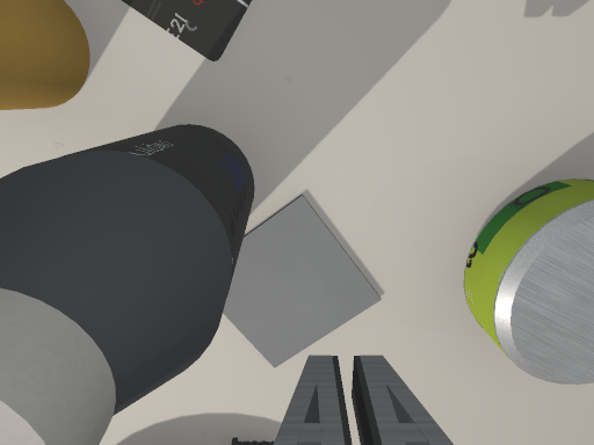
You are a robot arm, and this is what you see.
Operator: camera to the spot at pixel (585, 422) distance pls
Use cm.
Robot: 21.2
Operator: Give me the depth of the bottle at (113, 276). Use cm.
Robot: 5.5
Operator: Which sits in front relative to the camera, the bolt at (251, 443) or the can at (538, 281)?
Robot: can
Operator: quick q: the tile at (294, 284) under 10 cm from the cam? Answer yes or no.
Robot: no
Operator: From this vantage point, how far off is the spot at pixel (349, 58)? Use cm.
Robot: 14.6
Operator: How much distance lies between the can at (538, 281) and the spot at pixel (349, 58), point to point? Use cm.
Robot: 11.1
